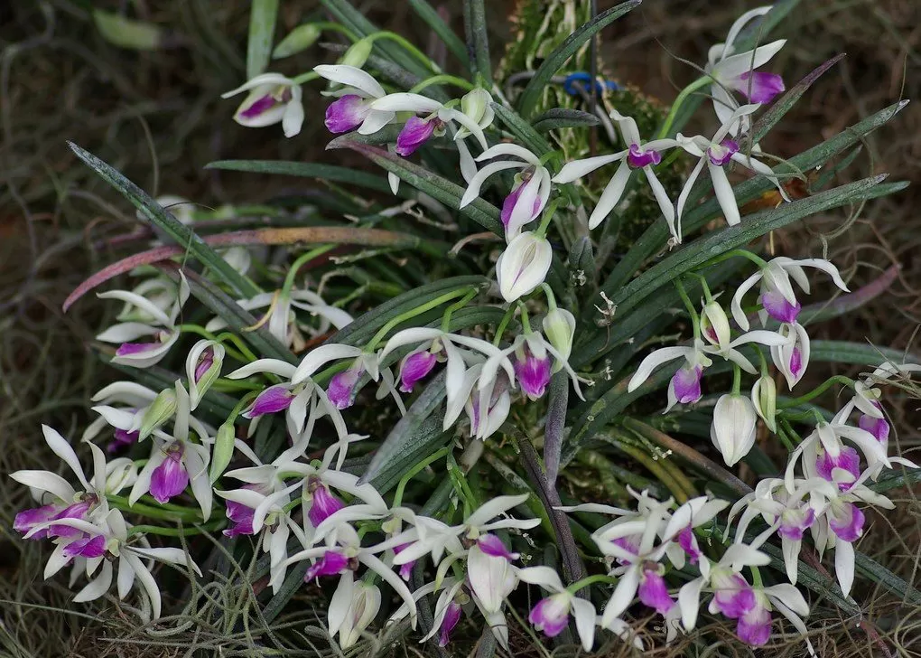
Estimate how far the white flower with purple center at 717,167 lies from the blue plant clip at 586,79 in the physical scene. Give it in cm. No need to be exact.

~9 centimetres

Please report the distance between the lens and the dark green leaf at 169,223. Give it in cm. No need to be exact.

~39 centimetres

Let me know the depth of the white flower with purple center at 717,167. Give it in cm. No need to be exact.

~35 centimetres

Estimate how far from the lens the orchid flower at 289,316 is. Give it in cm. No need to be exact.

~40 centimetres

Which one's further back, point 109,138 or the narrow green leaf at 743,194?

Point 109,138

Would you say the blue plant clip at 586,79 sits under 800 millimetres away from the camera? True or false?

True

